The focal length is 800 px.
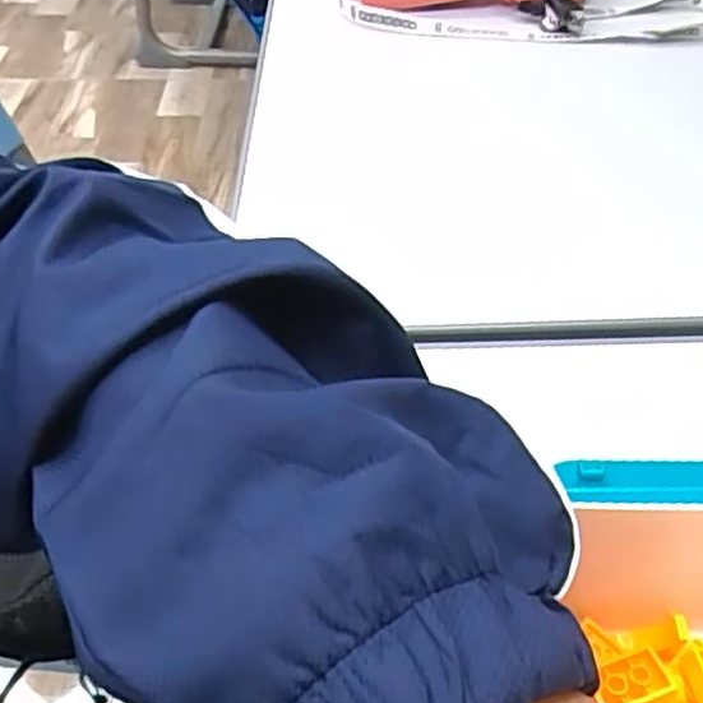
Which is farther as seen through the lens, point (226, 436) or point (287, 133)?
point (287, 133)

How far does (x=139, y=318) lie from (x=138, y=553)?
67 mm

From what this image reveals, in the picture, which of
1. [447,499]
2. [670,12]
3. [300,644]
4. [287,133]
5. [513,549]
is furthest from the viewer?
[287,133]

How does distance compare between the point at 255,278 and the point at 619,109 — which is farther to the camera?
the point at 619,109

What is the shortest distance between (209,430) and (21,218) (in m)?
0.117

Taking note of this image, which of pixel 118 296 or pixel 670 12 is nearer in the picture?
pixel 118 296

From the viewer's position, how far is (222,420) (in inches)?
6.90

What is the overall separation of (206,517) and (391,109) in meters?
0.599

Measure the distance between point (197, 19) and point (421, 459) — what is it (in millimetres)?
2147

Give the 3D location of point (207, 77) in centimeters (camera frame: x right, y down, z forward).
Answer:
(-33.6, -64.5, 190.9)

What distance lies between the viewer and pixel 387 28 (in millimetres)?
612

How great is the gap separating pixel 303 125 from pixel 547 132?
251 mm

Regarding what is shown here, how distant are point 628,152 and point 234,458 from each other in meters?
0.616

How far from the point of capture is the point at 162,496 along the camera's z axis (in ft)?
0.563

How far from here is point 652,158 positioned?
688mm

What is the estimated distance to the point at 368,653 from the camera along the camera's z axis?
14.5 cm

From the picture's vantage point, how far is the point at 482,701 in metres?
0.138

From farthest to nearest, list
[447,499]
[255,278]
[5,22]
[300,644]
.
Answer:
1. [5,22]
2. [255,278]
3. [447,499]
4. [300,644]

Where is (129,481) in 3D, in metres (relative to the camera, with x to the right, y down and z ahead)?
(-0.047, 0.028, 0.176)

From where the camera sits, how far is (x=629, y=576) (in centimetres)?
24.3

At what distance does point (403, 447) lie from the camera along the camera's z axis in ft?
0.565

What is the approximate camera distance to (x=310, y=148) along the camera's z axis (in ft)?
2.688

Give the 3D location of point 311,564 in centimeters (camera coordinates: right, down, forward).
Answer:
(-0.7, 4.0, 15.3)
